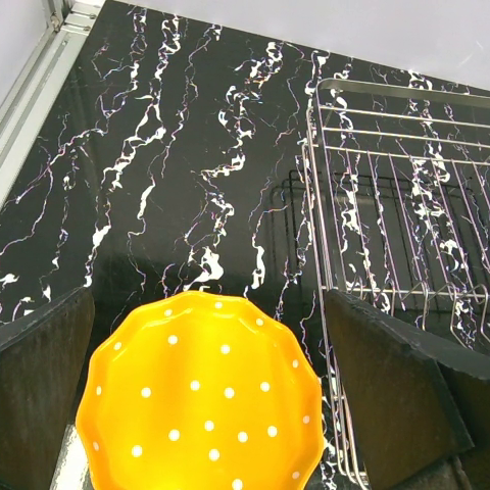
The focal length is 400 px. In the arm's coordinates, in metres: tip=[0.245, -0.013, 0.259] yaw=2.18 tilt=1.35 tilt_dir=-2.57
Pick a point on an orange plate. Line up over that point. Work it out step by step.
Orange plate: at (202, 398)
Going straight down, the gripper lands at: (179, 387)
Gap right in the picture ≈ 0.018 m
Gap up in the picture ≈ -0.009 m
Picture right, in the arm's axes = (cos(yaw), sin(yaw)) = (cos(2.18), sin(2.18)) = (-0.572, 0.820)
Picture up, in the arm's axes = (-sin(yaw), cos(yaw)) = (-0.820, -0.572)
Move = gap right · picture right + gap up · picture up = 0.018 · (-0.572, 0.820) + (-0.009) · (-0.820, -0.572) = (-0.003, 0.020) m
New position = tip + move = (0.245, -0.013) + (-0.003, 0.020) = (0.242, 0.007) m
Length of the move = √((-0.003)² + 0.020²) = 0.02022 m
Already lined up (within 0.02 m)? 0.02022 ≥ 0.02, so no
